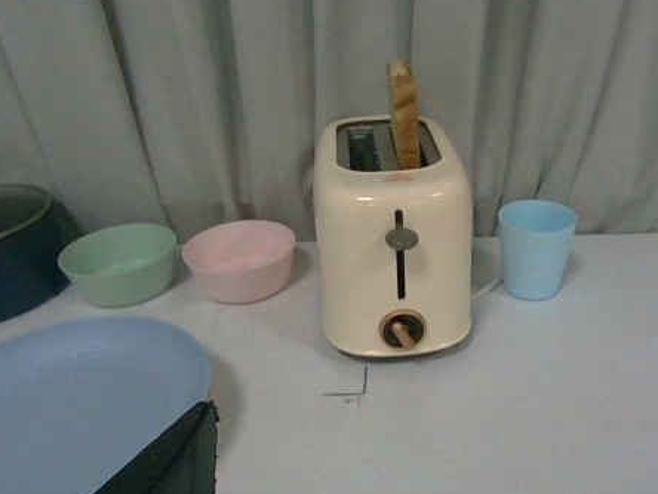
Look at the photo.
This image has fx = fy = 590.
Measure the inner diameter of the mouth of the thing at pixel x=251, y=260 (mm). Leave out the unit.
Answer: 112
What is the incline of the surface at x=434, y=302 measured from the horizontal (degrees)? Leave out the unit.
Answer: 87
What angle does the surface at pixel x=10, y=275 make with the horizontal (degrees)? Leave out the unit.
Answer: 86
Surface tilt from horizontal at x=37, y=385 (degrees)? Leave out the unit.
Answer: 7
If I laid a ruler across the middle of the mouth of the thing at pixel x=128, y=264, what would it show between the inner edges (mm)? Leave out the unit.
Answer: 113
